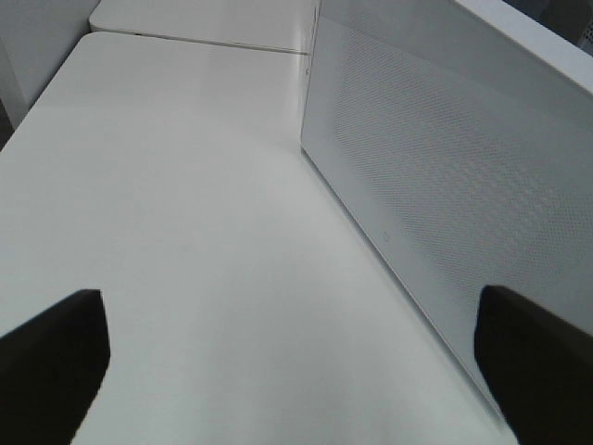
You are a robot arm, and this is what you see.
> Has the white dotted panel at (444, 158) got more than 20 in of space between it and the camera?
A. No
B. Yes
A. No
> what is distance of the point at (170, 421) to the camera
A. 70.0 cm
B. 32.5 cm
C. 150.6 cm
B. 32.5 cm
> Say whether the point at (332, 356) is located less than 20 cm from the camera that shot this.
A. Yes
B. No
B. No
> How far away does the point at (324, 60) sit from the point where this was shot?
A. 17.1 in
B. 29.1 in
A. 17.1 in
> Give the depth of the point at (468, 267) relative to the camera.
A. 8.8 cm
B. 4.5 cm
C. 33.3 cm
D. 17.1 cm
C. 33.3 cm
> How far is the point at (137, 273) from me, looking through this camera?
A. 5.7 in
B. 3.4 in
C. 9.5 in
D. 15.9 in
D. 15.9 in
